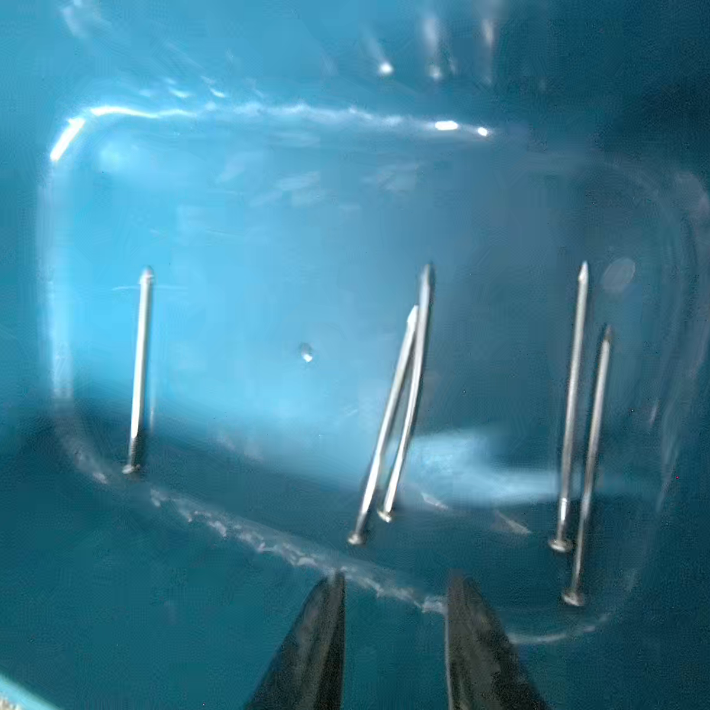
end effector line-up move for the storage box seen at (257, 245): left: 1.8 in, up: 2.4 in
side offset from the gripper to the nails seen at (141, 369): left: 3.8 in
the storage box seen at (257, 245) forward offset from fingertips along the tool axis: 2.8 in
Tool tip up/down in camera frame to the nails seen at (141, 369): up
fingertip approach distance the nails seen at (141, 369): 2.8 in
